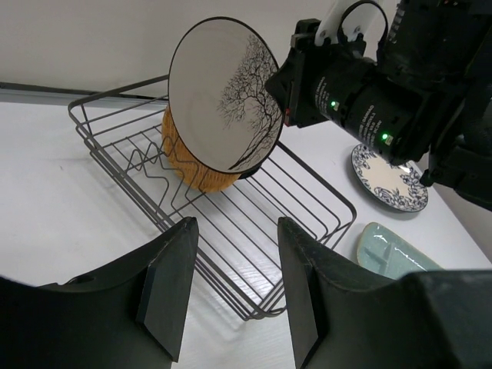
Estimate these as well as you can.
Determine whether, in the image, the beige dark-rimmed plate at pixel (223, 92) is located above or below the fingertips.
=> In the image, the beige dark-rimmed plate at pixel (223, 92) is above the fingertips.
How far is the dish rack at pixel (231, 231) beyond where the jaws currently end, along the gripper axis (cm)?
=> Approx. 18.2 cm.
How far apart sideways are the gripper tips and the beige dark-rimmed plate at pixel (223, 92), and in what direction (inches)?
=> My estimate is 1.1 in to the left.
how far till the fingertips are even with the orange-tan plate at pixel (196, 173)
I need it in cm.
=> About 26.2 cm along the axis.
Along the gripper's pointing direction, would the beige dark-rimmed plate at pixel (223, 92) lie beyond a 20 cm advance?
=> yes
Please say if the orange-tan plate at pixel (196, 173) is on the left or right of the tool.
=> Left, that's it.
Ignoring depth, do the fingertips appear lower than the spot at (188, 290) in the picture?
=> No.
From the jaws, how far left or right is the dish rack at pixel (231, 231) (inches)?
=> Should be 0.9 in to the left.
